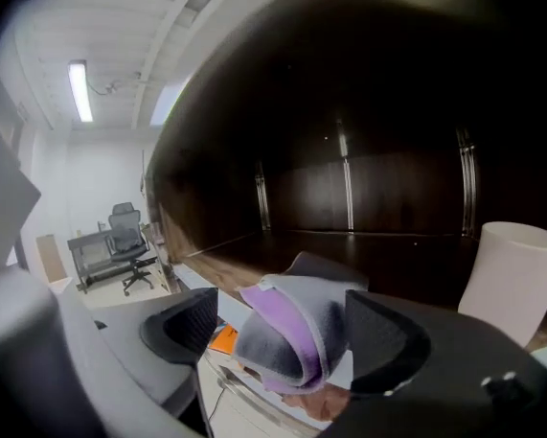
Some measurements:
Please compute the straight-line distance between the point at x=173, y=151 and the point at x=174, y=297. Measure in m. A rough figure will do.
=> 0.28 m
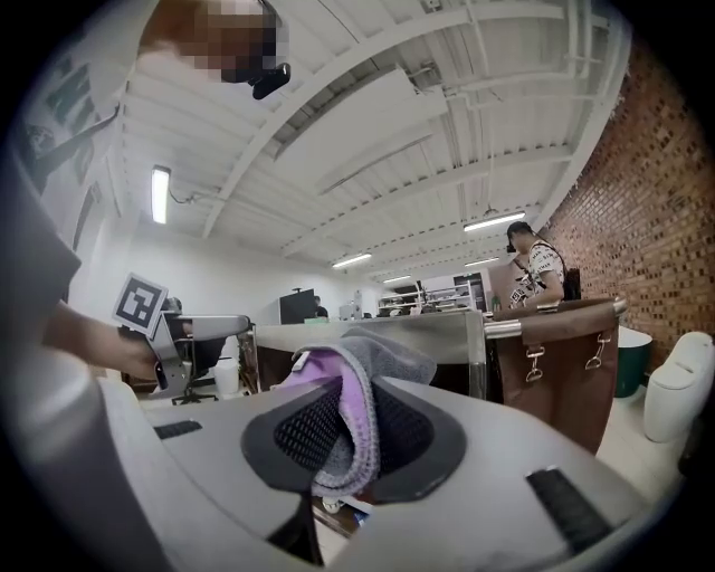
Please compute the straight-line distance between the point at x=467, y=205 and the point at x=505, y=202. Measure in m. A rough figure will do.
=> 0.87 m
